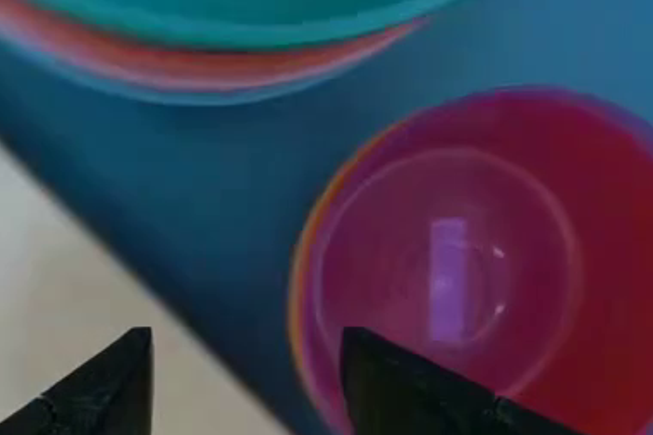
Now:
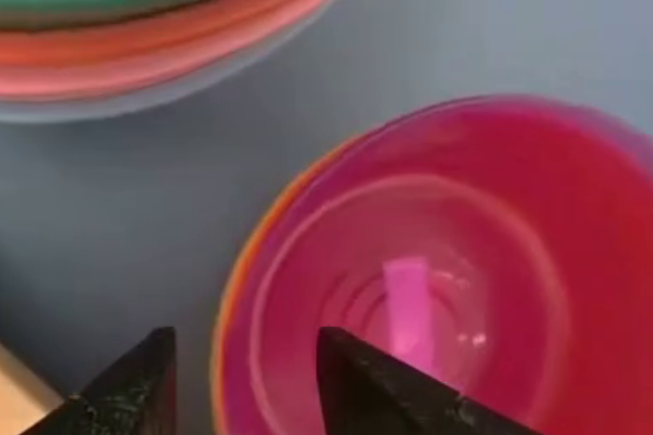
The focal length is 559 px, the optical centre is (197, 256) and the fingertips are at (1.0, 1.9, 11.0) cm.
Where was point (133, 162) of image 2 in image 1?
[230, 132]
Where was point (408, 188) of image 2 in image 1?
[453, 158]
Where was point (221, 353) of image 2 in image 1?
[298, 292]
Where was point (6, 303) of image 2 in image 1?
[125, 240]
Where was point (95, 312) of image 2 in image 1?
[195, 250]
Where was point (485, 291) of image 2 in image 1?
[513, 249]
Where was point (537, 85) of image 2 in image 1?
[569, 78]
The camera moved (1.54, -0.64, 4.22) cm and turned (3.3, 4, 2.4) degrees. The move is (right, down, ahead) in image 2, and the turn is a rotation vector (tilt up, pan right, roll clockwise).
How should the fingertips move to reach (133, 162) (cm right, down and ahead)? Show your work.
Same point in image 1: (230, 132)
Lens distortion: small
With the camera's turn undone = (230, 132) rotated by (-3.3, -4, -2.4) degrees = (186, 165)
Shift in x = 186 − 133 = 53 px
Pixels from centre = 186 − 197 = -11 px
Depth = (focal length × move right − pixels from centre × move ahead) / shift = (559 × 1.54 − (-11) × 4.22) / 53 = (860.86 − (-46.42)) / 53 = 907.28 / 53 = 17.1 cm
Right of the camera = (x − centre x) × depth / focal length = (133 − 197) × 17.1 / 559 = -2.0 cm
Down from the camera = (y − centre y) × depth / focal length = (162 − 256) × 17.1 / 559 = -2.9 cm
From the fingertips = (right, down, depth) − fingertips = (-2.0, -2.9, 17.1) − (1.0, 1.9, 11.0) = (-3.0, -4.8, 6.1) cm
Would closing now pinch that exact spot? no
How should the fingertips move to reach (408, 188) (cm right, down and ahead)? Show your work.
Same point in image 1: (453, 158)
Lens distortion: small
With the camera's turn undone = (453, 158) rotated by (-3.3, -4, -2.4) degrees = (402, 184)
Shift in x = 402 − 408 = -6 px, too small to triangulate
Depth by eye ≈ 13.1 cm
Right of the camera = (x − centre x) × depth / focal length = (408 − 197) × 13.1 / 559 = 4.9 cm
Down from the camera = (y − centre y) × depth / focal length = (188 − 256) × 13.1 / 559 = -1.6 cm
From the fingertips = (right, down, depth) − fingertips = (4.9, -1.6, 13.1) − (1.0, 1.9, 11.0) = (3.9, -3.5, 2.1) cm
Would closing now pinch that exact spot? no
